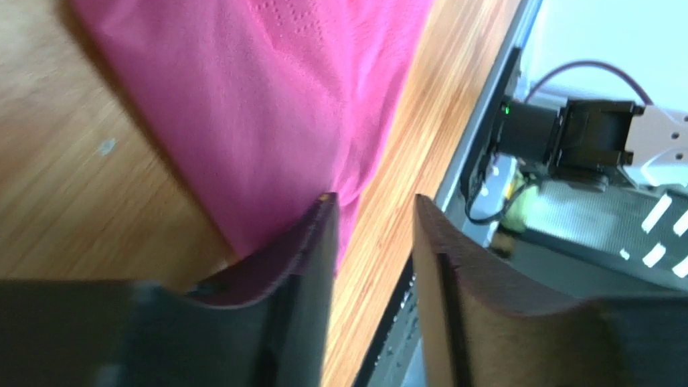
(1) tool tip to the pink paper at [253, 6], distance please
[inches] No need to be exact. Return JSON.
Solution: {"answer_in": 3}
